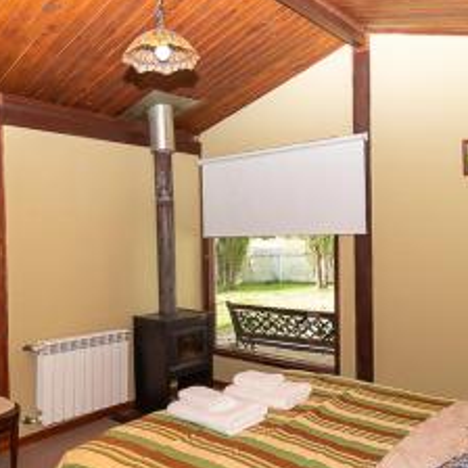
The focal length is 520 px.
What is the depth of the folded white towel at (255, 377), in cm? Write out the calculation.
Edges: (232, 379), (285, 377)
Physical size ~ 28.3 cm
Apparent size = sqrt((285 - 232)**2 + (379 - 377)**2) = 53 px
Depth = focal length * physical size / apparent size = 520 * 28.3 / 53 = 277.7 cm
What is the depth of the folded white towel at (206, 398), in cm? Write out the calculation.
Edges: (179, 391), (238, 406)
Physical size ~ 28.6 cm
Apparent size = sqrt((238 - 179)**2 + (406 - 391)**2) = 61 px
Depth = focal length * physical size / apparent size = 520 * 28.6 / 61 = 243.8 cm
